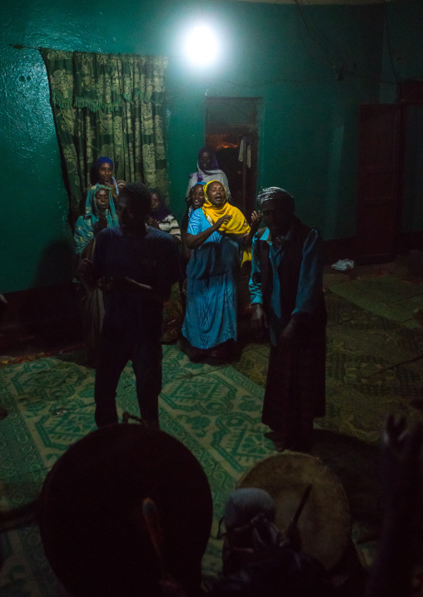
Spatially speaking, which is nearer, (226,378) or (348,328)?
(226,378)

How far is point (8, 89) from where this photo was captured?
18.4ft

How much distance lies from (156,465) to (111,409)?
1.31 metres

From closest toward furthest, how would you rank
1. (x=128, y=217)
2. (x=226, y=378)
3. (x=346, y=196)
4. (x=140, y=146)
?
(x=128, y=217), (x=226, y=378), (x=140, y=146), (x=346, y=196)

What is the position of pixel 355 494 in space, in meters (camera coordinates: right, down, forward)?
(1.01, 1.38, 3.50)

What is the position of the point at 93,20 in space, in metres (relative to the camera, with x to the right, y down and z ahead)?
(-1.43, -3.37, 6.03)

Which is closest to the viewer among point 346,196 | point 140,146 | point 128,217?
point 128,217

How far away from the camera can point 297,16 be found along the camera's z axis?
7.70m

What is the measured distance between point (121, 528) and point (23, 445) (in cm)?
235

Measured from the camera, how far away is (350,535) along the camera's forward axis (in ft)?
9.24

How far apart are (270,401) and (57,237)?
11.9 feet

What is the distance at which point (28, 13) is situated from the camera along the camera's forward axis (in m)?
5.57

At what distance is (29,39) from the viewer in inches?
221

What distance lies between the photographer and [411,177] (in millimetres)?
9500

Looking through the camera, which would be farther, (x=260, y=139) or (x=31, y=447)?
(x=260, y=139)

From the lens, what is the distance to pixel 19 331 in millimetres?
6137

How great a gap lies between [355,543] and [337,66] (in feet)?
25.1

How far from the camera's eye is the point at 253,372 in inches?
215

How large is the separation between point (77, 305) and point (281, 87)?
4.67 m

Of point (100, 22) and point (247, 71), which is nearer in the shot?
point (100, 22)

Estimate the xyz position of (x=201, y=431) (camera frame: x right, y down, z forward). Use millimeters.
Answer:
(-83, 1155, 4332)

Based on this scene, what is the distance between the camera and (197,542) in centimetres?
237

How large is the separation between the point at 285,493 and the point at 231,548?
830 mm
